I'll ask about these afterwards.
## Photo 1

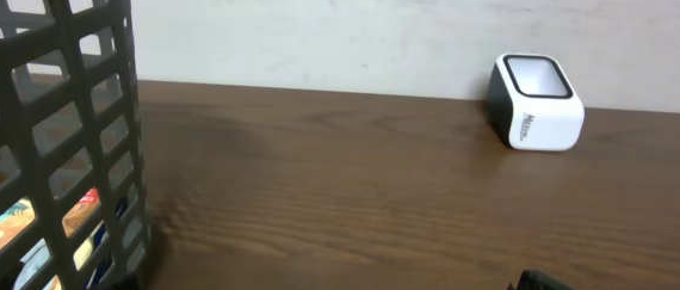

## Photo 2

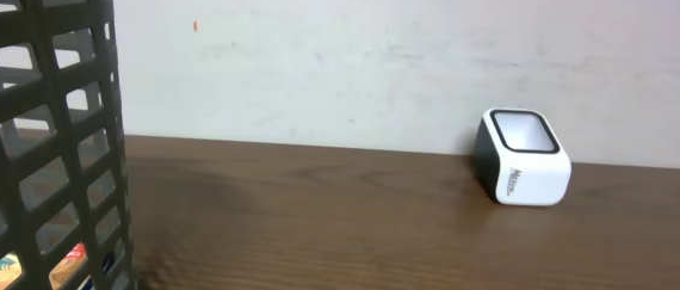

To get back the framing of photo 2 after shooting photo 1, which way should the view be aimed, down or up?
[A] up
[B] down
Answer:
A
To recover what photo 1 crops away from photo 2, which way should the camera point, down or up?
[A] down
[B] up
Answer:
B
